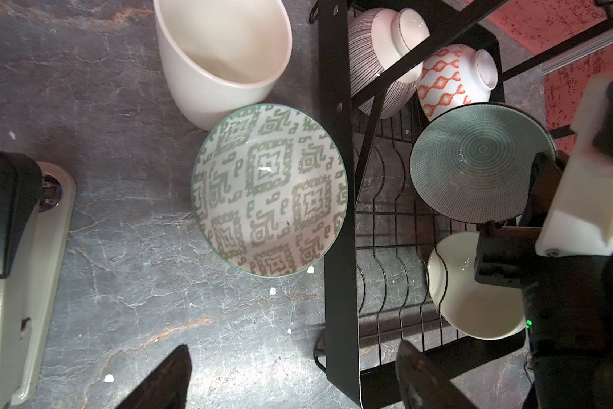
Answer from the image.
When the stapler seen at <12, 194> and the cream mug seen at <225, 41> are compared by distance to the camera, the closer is the stapler.
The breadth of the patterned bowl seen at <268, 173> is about 11.8 centimeters.
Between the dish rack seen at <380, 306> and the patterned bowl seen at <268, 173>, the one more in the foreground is the patterned bowl.
